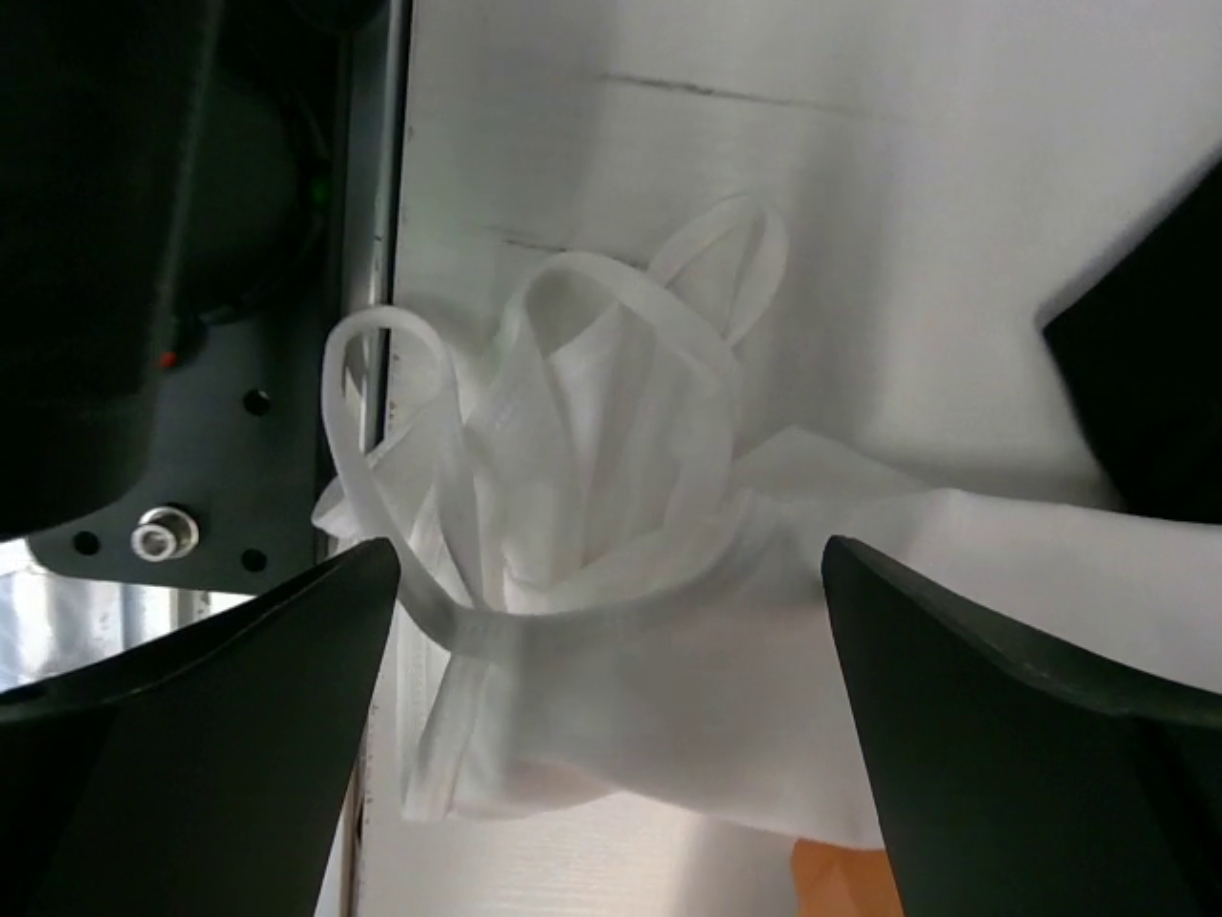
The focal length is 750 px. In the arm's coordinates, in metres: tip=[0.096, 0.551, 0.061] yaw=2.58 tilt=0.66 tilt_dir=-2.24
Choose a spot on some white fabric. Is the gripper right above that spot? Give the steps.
White fabric: at (613, 574)
Going straight down, the gripper lands at: (596, 508)
Offset right in the image: about 0.004 m
Offset up in the image: about -0.014 m
Image right, in the arm's axes = (cos(yaw), sin(yaw)) = (cos(2.58), sin(2.58)) = (-0.846, 0.533)
Image up, in the arm's axes = (-sin(yaw), cos(yaw)) = (-0.533, -0.846)
Move = offset right * image right + offset up * image up = 0.004 * (-0.846, 0.533) + (-0.014) * (-0.533, -0.846) = (0.004, 0.014) m
Goal = tip + move = (0.096, 0.551) + (0.004, 0.014) = (0.100, 0.565) m
Distance to move = sqrt(0.004^2 + 0.014^2) = 0.015 m
Lined up (within 0.02 m)? 0.015 < 0.02, so yes
